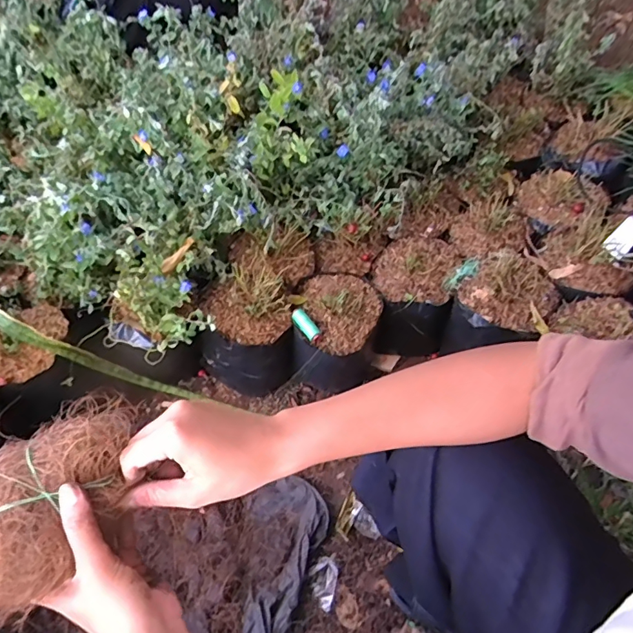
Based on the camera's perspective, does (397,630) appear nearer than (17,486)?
No

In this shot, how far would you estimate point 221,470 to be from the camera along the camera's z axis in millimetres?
323

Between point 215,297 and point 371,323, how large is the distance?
251 millimetres

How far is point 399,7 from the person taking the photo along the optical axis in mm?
1085

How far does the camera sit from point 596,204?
0.78m

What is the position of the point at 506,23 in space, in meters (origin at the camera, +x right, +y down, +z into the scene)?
(0.391, -0.603, 0.998)

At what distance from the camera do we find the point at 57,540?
292 mm

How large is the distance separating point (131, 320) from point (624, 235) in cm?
74.6

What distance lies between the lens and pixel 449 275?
2.575ft

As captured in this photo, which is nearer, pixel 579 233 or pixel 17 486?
pixel 17 486

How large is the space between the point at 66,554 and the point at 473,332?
1.964 ft

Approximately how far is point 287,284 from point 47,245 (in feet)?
1.20

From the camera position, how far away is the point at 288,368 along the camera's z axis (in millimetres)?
767

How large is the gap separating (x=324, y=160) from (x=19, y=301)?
541 millimetres

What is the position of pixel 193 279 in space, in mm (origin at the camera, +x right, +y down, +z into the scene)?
(-207, -63, 793)

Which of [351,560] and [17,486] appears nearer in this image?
[17,486]

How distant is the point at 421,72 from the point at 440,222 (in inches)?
10.27

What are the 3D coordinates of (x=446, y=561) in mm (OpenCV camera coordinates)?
(112, 212, 409)

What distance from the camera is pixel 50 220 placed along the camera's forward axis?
653 mm

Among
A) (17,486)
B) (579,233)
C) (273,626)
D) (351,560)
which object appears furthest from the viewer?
(579,233)

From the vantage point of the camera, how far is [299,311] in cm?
73.3

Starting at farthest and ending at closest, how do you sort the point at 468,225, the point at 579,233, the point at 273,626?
the point at 468,225
the point at 579,233
the point at 273,626

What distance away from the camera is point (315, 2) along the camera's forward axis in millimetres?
750
